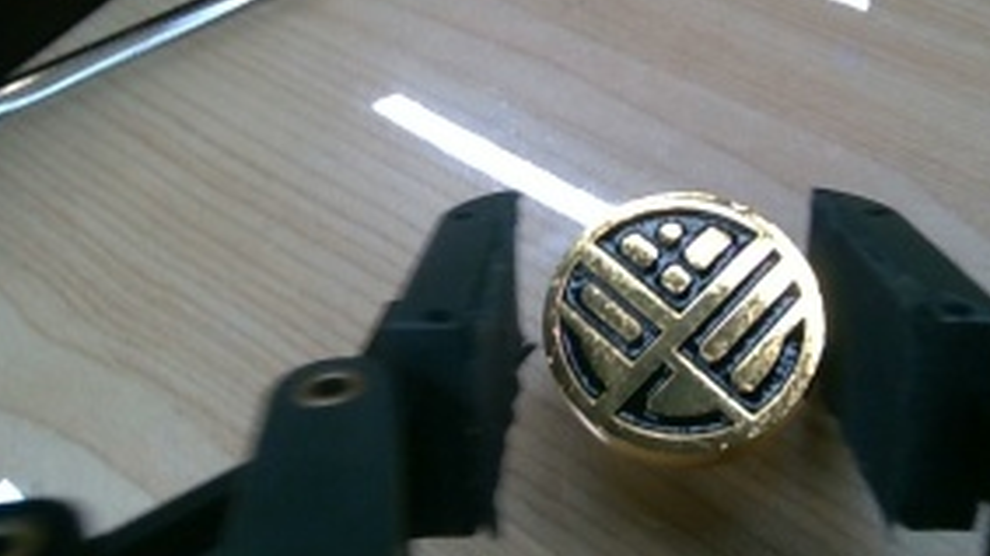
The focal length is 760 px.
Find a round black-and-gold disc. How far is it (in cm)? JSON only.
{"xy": [687, 302], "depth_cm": 8.1}
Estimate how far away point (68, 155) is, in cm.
15.3
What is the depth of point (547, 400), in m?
0.10
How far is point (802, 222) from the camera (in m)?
0.13
